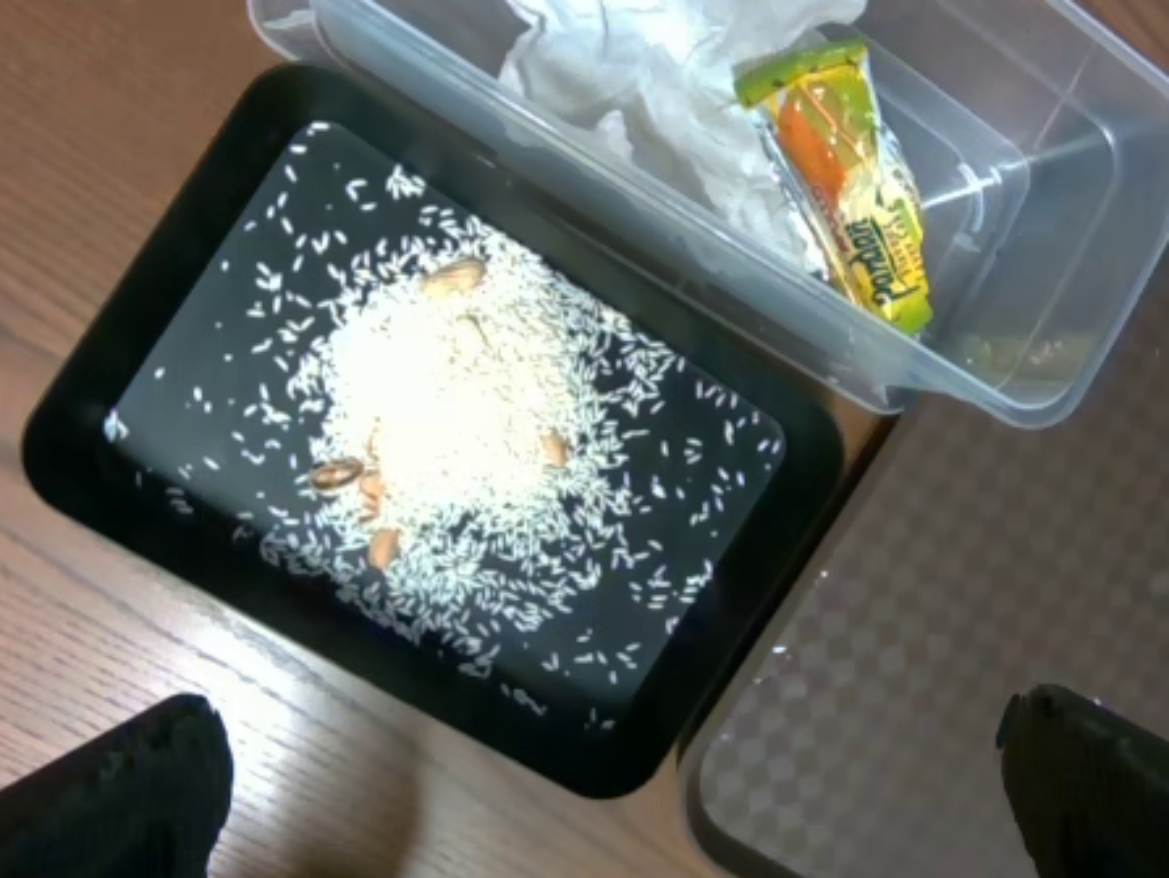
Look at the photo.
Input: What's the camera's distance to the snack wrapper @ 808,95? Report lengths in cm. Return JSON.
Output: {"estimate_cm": 32.9}
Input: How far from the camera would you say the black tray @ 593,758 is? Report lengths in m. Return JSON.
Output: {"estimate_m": 0.372}
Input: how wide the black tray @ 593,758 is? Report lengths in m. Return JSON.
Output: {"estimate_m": 0.210}
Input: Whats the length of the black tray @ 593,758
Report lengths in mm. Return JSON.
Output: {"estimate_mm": 296}
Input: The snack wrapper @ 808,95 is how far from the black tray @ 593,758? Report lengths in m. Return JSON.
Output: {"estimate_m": 0.289}
